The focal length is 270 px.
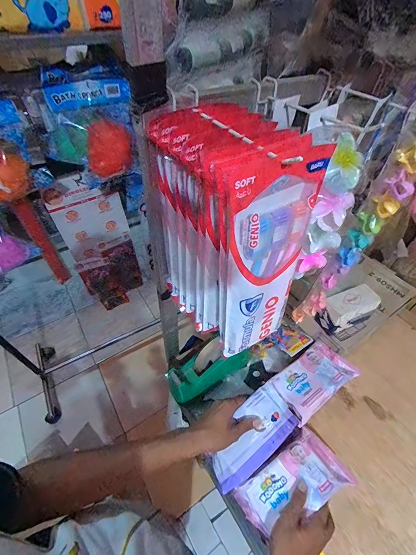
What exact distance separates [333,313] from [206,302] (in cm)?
34.5

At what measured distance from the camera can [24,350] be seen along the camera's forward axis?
4.999ft

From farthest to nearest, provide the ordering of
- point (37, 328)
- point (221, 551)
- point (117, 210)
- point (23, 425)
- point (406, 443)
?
point (37, 328), point (23, 425), point (221, 551), point (117, 210), point (406, 443)

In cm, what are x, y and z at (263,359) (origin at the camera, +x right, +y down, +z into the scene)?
(13.1, 19.4, 64.8)

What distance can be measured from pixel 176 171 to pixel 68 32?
1.576 feet

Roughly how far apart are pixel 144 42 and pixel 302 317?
1.714 ft

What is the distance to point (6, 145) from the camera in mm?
552

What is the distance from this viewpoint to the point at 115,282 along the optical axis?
1.071 m

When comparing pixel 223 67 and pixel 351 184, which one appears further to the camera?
pixel 223 67

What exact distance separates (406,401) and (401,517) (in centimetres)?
22.8

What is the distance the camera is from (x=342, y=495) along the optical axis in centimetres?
50.0

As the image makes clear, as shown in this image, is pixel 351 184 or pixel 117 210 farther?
pixel 117 210

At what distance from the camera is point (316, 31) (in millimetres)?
344

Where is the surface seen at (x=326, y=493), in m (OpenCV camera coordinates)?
(0.194, 0.352, 0.445)

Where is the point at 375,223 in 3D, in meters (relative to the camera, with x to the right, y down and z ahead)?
(0.232, -0.075, 0.377)

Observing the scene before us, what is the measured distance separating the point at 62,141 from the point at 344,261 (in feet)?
2.203

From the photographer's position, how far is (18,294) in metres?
1.626

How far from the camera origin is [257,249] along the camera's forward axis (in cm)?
23.7

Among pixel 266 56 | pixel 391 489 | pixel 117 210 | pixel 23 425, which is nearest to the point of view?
pixel 266 56

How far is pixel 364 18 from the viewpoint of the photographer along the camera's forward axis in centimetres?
37.0

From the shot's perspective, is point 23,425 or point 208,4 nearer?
point 208,4

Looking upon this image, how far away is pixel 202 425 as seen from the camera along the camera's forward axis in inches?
18.67

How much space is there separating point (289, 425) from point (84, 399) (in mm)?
1268
